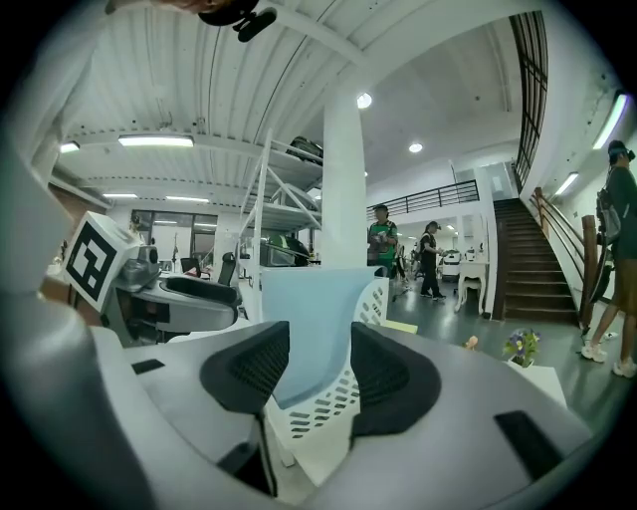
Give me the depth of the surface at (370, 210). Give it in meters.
Approx. 7.714 m

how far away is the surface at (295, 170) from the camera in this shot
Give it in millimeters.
Approx. 1252 mm

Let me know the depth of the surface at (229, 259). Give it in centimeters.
Approx. 224.7 cm

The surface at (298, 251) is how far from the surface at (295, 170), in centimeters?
Approx. 73.4 cm

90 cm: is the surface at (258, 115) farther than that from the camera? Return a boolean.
True

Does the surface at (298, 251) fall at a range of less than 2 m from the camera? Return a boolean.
True

